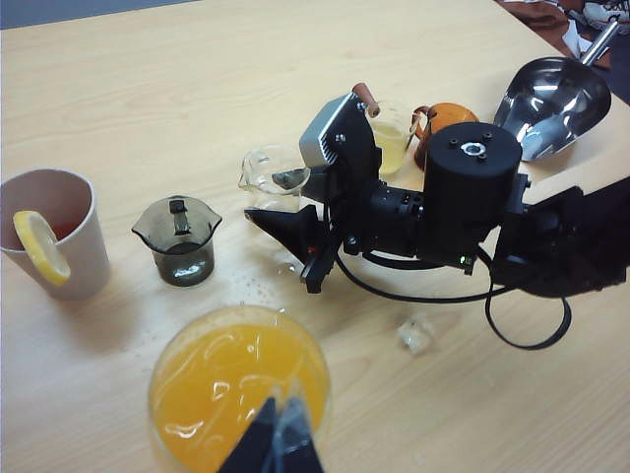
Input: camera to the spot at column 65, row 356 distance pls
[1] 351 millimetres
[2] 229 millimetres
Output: 1
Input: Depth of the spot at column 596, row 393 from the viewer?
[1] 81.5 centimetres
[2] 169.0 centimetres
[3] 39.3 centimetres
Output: 3
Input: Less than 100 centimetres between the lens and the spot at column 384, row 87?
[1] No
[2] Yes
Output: 2
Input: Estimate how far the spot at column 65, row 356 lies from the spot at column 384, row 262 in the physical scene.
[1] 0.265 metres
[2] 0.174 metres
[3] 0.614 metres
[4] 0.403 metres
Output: 1
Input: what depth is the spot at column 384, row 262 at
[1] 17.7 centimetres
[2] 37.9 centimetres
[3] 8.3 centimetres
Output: 2
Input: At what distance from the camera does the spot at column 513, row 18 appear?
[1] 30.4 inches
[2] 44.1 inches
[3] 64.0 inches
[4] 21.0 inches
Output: 1
